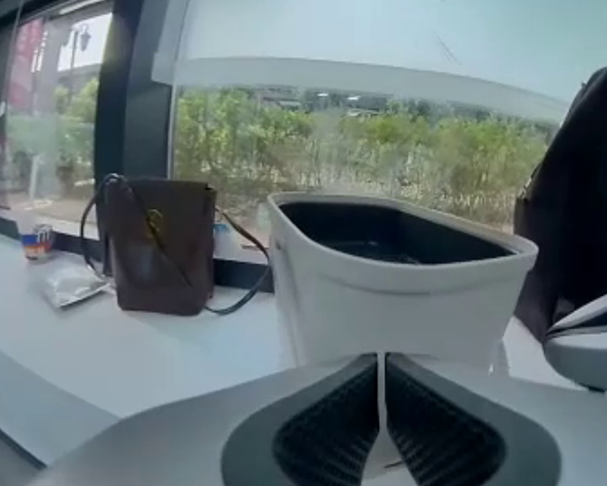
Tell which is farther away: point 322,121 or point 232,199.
point 232,199
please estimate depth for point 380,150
0.461 meters
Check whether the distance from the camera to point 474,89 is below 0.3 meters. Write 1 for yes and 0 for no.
0
